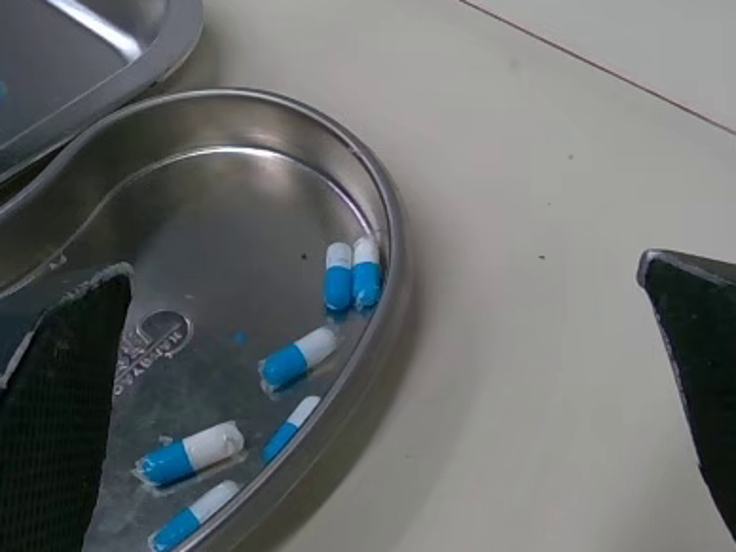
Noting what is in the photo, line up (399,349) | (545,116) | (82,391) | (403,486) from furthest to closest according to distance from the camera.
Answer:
(545,116) > (399,349) > (403,486) > (82,391)

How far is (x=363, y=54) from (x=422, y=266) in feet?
0.313

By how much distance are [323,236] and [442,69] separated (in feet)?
0.280

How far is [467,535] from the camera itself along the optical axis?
16.3 centimetres

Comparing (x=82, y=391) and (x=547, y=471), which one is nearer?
(x=82, y=391)

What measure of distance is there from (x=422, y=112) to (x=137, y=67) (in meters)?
0.093

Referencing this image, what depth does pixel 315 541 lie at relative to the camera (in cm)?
16.3

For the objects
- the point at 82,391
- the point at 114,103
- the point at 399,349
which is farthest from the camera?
the point at 114,103

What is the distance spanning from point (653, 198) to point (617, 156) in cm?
1.9

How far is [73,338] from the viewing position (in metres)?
0.078

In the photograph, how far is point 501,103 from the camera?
248 millimetres

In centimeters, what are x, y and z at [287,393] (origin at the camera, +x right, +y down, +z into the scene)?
(-2.0, 2.9, 18.5)

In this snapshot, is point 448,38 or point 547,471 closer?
point 547,471

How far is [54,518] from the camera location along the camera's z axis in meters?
0.072

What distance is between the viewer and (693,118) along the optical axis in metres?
0.245

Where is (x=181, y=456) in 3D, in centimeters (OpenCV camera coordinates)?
(-4.4, 4.2, 17.2)

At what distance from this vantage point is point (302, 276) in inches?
8.14

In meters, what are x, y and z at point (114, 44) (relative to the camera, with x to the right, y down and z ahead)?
(-0.095, -0.087, 0.268)

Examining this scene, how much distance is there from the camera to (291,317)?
0.200 metres

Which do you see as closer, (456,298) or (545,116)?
(456,298)

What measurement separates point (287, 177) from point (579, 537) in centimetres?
12.5

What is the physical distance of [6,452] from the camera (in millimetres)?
63
